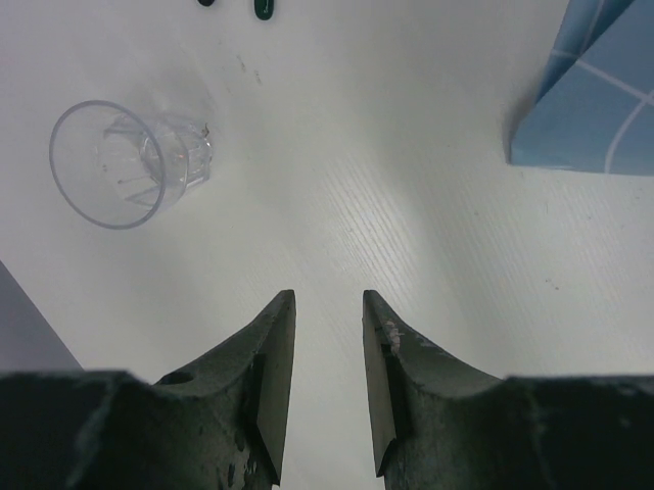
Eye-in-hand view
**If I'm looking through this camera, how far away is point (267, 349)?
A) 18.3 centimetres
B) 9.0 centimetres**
B

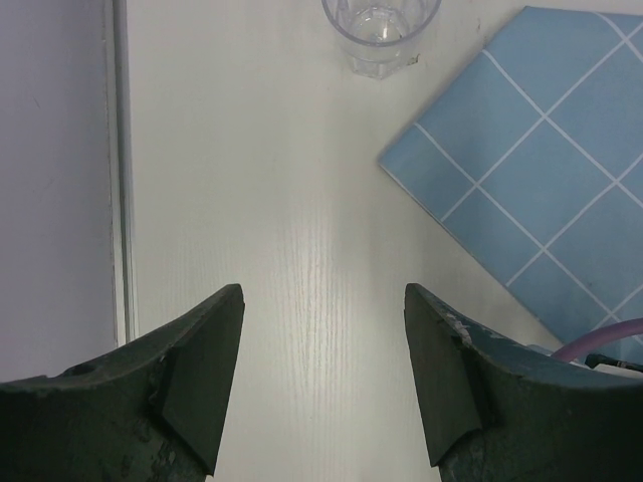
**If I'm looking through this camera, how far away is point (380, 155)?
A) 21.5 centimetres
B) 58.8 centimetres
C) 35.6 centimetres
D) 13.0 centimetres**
C

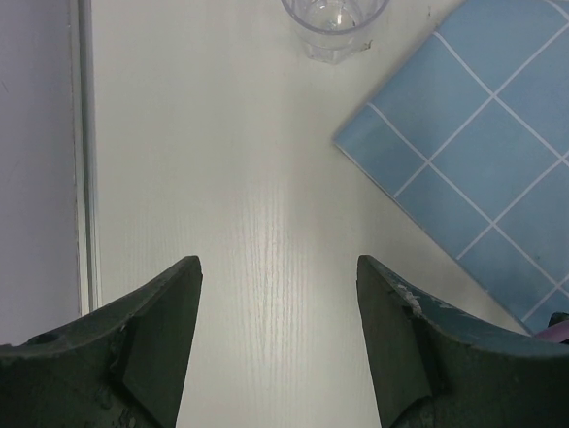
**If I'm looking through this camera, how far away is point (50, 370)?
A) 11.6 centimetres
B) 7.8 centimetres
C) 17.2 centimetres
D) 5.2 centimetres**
D

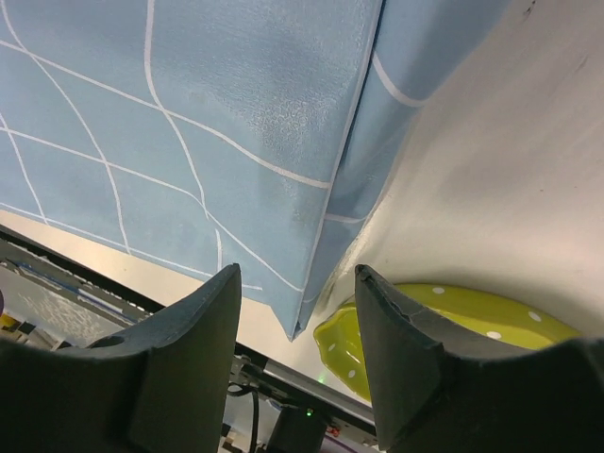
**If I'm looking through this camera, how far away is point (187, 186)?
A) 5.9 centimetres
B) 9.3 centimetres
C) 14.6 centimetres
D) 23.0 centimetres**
D

